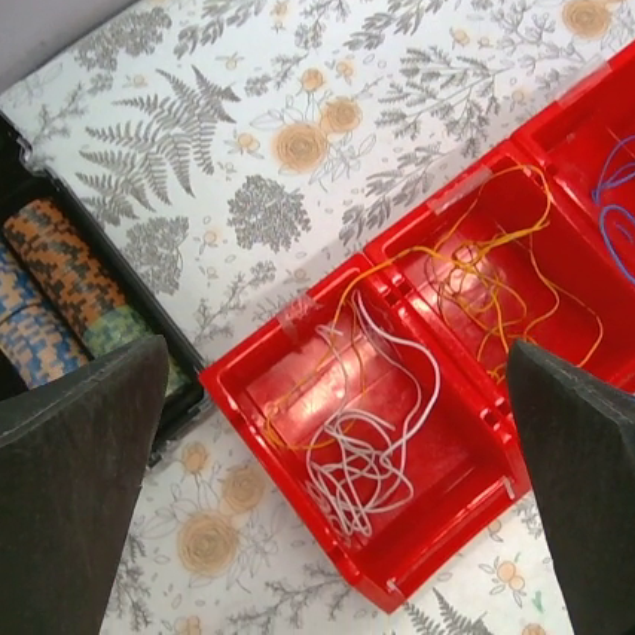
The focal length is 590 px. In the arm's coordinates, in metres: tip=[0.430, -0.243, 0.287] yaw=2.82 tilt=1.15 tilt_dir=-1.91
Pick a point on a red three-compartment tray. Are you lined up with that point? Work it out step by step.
Red three-compartment tray: at (467, 472)
Going straight down, the gripper lands at: (326, 410)
Gap right in the picture ≈ 0.093 m
Gap up in the picture ≈ -0.040 m
Picture right, in the arm's axes = (cos(yaw), sin(yaw)) = (cos(2.82), sin(2.82)) = (-0.949, 0.316)
Picture up, in the arm's axes = (-sin(yaw), cos(yaw)) = (-0.316, -0.949)
Move = gap right * picture right + gap up * picture up = 0.093 * (-0.949, 0.316) + (-0.040) * (-0.316, -0.949) = (-0.076, 0.067) m
New position = tip + move = (0.430, -0.243) + (-0.076, 0.067) = (0.354, -0.176) m
Length of the move = sqrt((-0.076)^2 + 0.067^2) = 0.101 m
Lined up (within 0.02 m)? 0.101 >= 0.02, so no
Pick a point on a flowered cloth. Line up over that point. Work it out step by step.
Flowered cloth: at (272, 106)
Going straight down, the gripper lands at: (326, 410)
Gap right in the picture ≈ -0.045 m
Gap up in the picture ≈ 0.231 m
Picture right, in the arm's axes = (cos(yaw), sin(yaw)) = (cos(2.82), sin(2.82)) = (-0.949, 0.316)
Picture up, in the arm's axes = (-sin(yaw), cos(yaw)) = (-0.316, -0.949)
Move = gap right * picture right + gap up * picture up = -0.045 * (-0.949, 0.316) + 0.231 * (-0.316, -0.949) = (-0.030, -0.233) m
New position = tip + move = (0.430, -0.243) + (-0.030, -0.233) = (0.400, -0.476) m
Length of the move = sqrt((-0.030)^2 + (-0.233)^2) = 0.235 m
Already lined up (within 0.02 m)? 0.235 >= 0.02, so no
